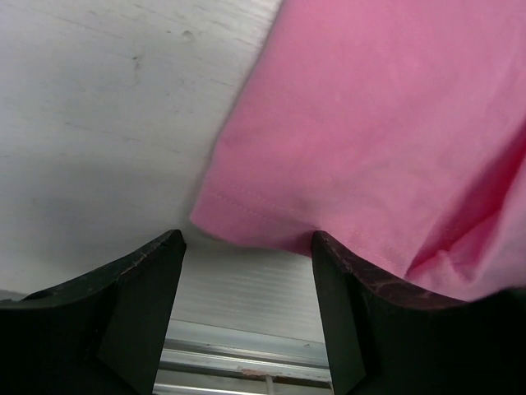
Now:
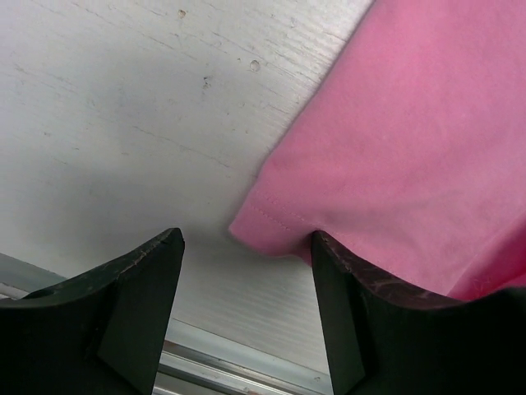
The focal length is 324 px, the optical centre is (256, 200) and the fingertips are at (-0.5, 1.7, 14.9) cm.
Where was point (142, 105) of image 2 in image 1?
[71, 98]
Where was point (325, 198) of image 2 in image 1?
[285, 173]
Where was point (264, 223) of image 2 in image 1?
[226, 209]
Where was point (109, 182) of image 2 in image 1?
[53, 186]
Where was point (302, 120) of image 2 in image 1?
[249, 91]
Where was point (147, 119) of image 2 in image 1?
[80, 113]
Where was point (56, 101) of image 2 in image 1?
out of view
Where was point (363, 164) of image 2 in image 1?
[320, 130]
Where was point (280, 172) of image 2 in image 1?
[234, 150]
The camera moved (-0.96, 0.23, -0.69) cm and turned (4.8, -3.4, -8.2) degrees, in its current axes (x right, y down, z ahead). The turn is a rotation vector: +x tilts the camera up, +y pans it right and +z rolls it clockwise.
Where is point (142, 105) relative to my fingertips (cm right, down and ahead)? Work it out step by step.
In image 1: (71, 98)
Lens distortion: small
Without the rotation = (71, 98) rotated by (-4.8, 3.4, 8.2) degrees = (113, 107)
Parallax in x = 113 − 142 = -29 px
Pixels from centre = 113 − 256 = -143 px
Depth = (focal length × move right − pixels from centre × move ahead) ÷ parallax = (324 × (-0.96) − (-143) × (-0.69)) ÷ (-29) = (-311.04 − 98.67) ÷ (-29) = -409.71 ÷ (-29) = 14.1 cm
Right of the camera = (x − centre x) × depth ÷ focal length = (142 − 256) × 14.1 ÷ 324 = -5.0 cm
Down from the camera = (y − centre y) × depth ÷ focal length = (105 − 200) × 14.1 ÷ 324 = -4.1 cm
Offset = (right, down, depth) − fingertips = (-5.0, -4.1, 14.1) − (-0.5, 1.7, 14.9) = (-4.5, -5.8, -0.8) cm
Between the fingers? no
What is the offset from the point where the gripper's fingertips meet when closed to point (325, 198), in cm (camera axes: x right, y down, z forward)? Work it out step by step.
In image 1: (285, 173)
Lens distortion: small
Without the rotation = (285, 173) rotated by (-4.8, 3.4, 8.2) degrees = (306, 206)
Parallax in x = 306 − 325 = -19 px
Pixels from centre = 306 − 256 = 50 px
Depth = (focal length × move right − pixels from centre × move ahead) ÷ parallax = (324 × (-0.96) − 50 × (-0.69)) ÷ (-19) = (-311.04 − (-34.5)) ÷ (-19) = -276.54 ÷ (-19) = 14.6 cm
Right of the camera = (x − centre x) × depth ÷ focal length = (325 − 256) × 14.6 ÷ 324 = 3.1 cm
Down from the camera = (y − centre y) × depth ÷ focal length = (198 − 200) × 14.6 ÷ 324 = -0.1 cm
Offset = (right, down, depth) − fingertips = (3.1, -0.1, 14.6) − (-0.5, 1.7, 14.9) = (3.6, -1.8, -0.3) cm
Between the fingers? maybe
